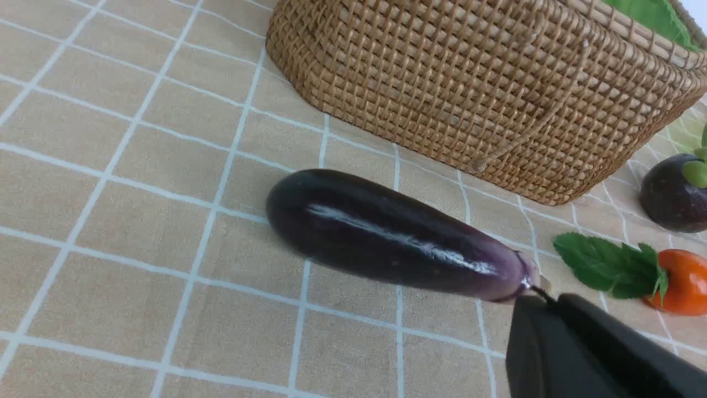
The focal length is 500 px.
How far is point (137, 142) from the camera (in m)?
0.246
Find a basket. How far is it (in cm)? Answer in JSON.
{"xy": [526, 89], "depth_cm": 28.3}
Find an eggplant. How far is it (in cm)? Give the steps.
Location: (359, 227)
Opposite edges: (389, 282), (416, 200)
Span in pixels = sqrt((416 - 389)^2 + (282 - 200)^2) = 86 px
Actual span ≈ 4.1 cm
Distance = focal length * actual span / span in pixels = 500 * 4.1 / 86 = 23.8 cm
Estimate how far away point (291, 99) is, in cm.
32.1
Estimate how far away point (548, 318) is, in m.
0.102
